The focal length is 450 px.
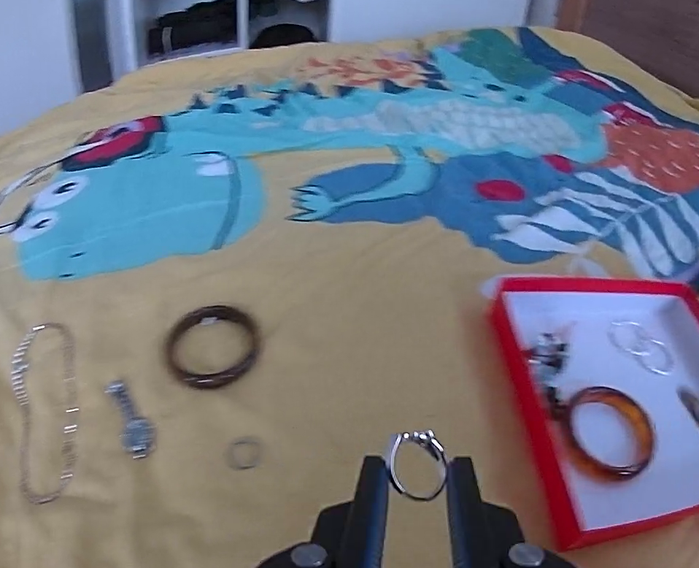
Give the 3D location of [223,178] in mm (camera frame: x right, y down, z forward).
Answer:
(-155, -131, 526)

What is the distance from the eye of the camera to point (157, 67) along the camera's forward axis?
36.86 inches

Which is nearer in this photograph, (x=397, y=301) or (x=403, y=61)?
(x=397, y=301)

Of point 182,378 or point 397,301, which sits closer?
point 182,378

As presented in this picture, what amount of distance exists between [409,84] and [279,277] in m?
0.60

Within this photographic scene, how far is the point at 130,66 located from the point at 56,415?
4.402 ft

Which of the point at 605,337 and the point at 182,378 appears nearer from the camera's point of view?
the point at 182,378

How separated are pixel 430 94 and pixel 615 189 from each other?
382 millimetres

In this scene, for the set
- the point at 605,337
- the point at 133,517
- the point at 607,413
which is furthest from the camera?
the point at 605,337

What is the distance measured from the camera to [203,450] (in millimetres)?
268

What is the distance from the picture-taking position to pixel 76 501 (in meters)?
0.23

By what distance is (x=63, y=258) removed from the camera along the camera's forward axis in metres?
0.42

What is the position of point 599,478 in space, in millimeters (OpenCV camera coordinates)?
(163, 126, 242)

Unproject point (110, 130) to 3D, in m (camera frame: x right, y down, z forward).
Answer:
(-0.432, -0.286, 0.691)

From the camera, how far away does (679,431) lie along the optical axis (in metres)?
0.26

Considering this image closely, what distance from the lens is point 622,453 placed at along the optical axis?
0.832 ft

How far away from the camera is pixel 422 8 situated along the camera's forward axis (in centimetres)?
134.0

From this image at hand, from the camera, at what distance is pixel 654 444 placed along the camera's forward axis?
25.1cm

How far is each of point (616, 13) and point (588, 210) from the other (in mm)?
1032

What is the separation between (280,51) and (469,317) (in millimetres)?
961

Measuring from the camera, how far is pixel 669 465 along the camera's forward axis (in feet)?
0.80

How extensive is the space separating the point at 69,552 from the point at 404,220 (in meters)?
0.41

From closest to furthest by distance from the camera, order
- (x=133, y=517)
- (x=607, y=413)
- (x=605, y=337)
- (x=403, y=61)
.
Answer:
1. (x=133, y=517)
2. (x=607, y=413)
3. (x=605, y=337)
4. (x=403, y=61)
